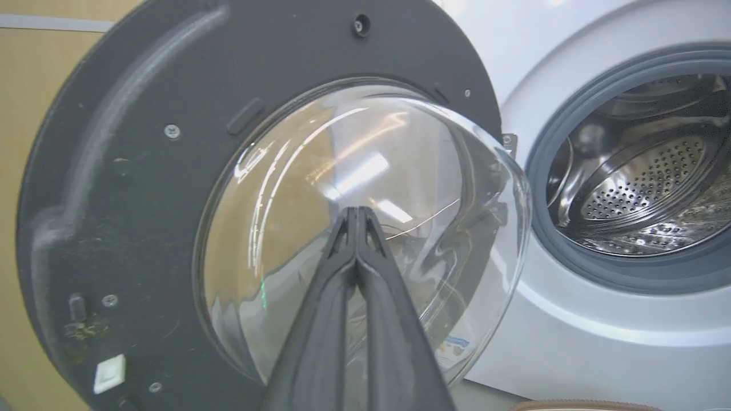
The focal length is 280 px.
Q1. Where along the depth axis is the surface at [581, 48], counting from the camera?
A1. 12.8 inches

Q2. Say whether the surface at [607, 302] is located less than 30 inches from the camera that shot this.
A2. Yes

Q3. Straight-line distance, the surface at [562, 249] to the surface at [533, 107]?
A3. 8.9 inches

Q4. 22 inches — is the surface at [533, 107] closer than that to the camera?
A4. Yes

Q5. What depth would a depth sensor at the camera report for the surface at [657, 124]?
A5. 20.7 inches

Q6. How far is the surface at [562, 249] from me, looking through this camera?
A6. 16.7 inches

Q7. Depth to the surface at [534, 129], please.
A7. 15.0 inches

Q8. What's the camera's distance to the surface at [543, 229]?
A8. 16.6 inches

